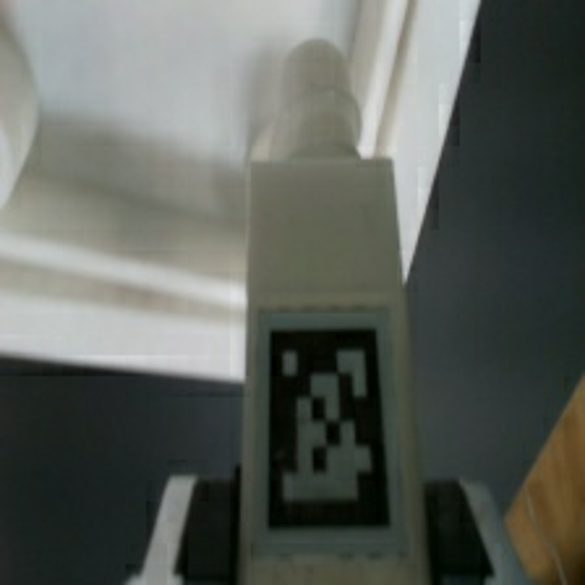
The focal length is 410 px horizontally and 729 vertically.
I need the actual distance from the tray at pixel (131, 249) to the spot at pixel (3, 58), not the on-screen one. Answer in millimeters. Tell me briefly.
~57 mm
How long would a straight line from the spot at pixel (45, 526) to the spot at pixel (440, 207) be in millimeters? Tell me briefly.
260 mm or so.
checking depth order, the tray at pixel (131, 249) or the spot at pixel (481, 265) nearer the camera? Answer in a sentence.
The tray at pixel (131, 249) is nearer.
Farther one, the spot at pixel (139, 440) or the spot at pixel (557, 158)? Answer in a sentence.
The spot at pixel (139, 440) lies farther out.
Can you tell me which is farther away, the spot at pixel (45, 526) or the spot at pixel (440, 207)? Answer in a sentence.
The spot at pixel (45, 526) lies farther out.
